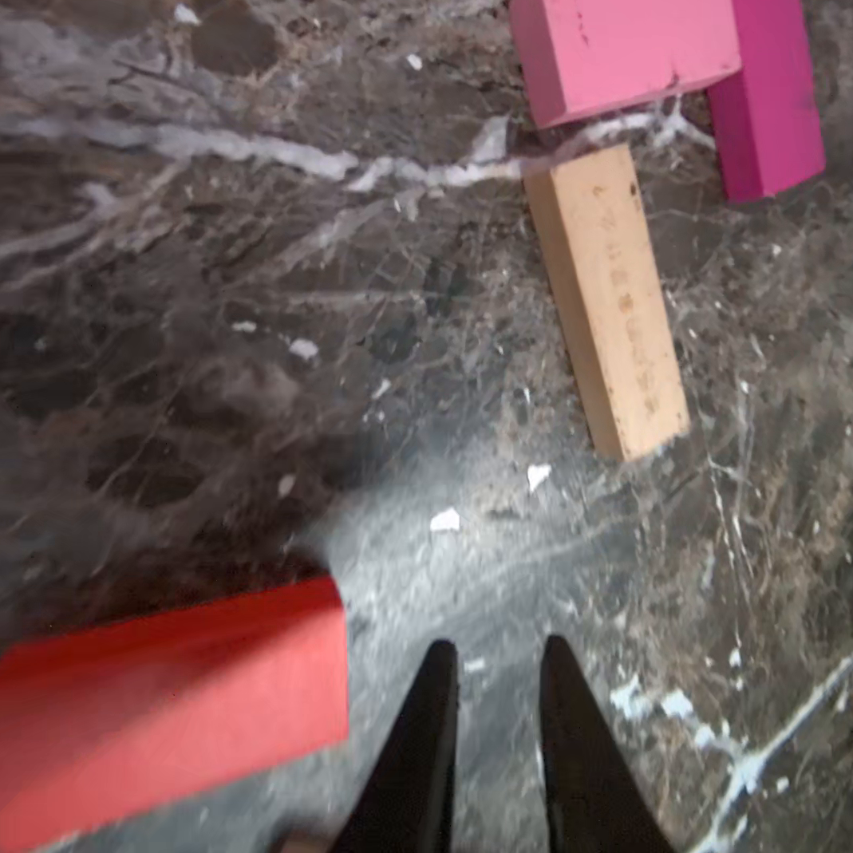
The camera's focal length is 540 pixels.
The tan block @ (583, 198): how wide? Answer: 2.8 centimeters or so.
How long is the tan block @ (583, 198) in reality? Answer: around 7.5 centimeters
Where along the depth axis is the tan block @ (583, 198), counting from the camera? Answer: Approximately 13.2 centimeters.
